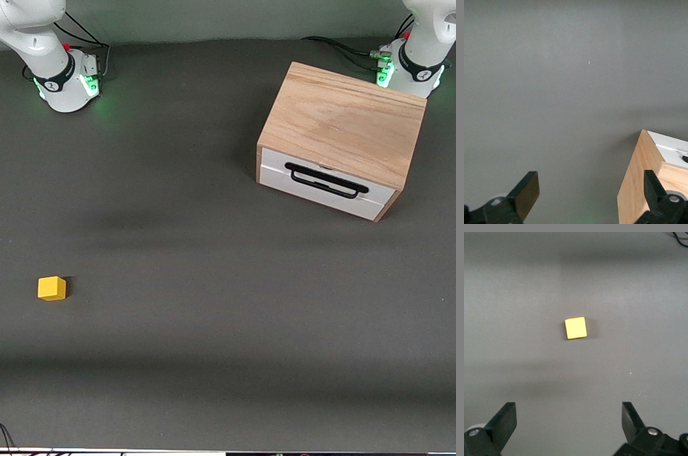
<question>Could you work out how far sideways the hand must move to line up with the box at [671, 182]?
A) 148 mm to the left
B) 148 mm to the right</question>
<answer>B)</answer>
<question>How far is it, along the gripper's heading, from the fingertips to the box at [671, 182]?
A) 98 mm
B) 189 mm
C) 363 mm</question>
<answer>B)</answer>
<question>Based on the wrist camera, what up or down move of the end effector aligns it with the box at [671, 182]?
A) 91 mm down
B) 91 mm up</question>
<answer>A)</answer>
